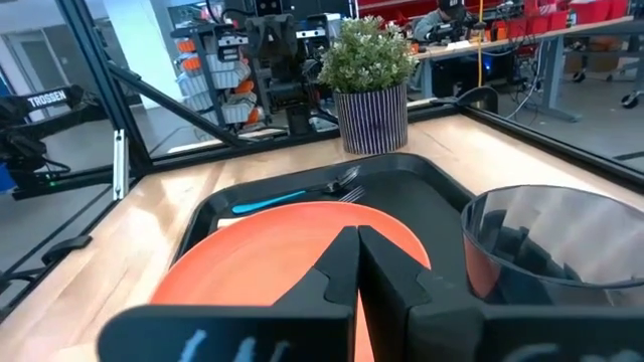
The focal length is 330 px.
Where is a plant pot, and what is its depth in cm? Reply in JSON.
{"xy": [372, 111], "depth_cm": 54.5}
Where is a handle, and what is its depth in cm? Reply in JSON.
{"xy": [245, 207], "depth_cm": 47.4}
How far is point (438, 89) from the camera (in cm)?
296.8
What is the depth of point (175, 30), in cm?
235.3
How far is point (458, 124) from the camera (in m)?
0.651
